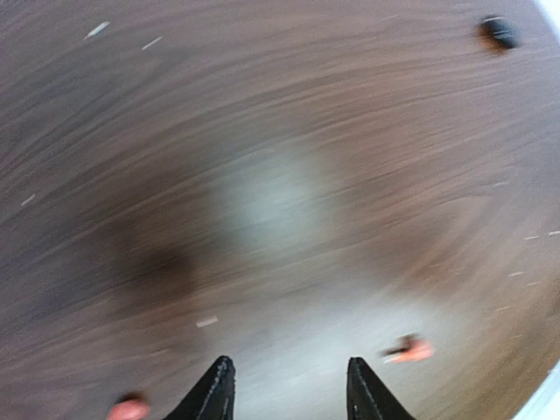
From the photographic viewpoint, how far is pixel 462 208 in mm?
220

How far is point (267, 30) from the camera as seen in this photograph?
0.198 meters

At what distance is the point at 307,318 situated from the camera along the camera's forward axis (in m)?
0.185

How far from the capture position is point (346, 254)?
0.194 meters

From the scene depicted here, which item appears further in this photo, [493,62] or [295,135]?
[493,62]

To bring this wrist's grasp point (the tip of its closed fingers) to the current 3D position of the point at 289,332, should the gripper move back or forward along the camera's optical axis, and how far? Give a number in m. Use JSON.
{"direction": "forward", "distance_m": 0.088}

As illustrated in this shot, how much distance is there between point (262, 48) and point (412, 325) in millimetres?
238

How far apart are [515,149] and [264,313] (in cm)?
30.3

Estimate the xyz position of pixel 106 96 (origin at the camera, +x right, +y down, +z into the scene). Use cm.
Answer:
(-12.8, -8.6, 16.9)

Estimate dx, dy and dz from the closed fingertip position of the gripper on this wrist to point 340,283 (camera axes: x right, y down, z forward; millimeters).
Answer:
(34, -10, 98)

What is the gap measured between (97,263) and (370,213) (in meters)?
0.186

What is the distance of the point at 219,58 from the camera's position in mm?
188

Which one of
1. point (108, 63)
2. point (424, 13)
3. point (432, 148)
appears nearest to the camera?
point (108, 63)

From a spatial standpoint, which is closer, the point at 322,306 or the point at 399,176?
the point at 322,306

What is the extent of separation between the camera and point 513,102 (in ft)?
0.843

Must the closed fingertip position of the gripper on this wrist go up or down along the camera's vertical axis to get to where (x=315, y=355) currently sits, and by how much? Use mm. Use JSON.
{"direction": "down", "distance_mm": 39}

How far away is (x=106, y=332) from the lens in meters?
0.156

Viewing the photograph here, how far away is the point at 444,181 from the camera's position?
218 mm

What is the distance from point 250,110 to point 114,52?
11.9cm

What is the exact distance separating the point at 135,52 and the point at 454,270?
0.303 meters

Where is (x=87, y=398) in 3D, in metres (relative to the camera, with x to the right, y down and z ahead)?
(-0.140, 0.126, 0.147)

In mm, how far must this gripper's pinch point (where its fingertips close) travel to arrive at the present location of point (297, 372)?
100

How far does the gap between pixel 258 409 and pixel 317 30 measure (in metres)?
0.290

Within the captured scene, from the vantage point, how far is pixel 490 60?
25.6cm

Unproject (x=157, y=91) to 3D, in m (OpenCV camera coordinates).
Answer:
(-0.089, -0.088, 0.177)

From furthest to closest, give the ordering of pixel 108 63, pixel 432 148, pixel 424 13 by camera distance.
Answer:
1. pixel 424 13
2. pixel 432 148
3. pixel 108 63

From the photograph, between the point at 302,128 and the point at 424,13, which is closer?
the point at 302,128
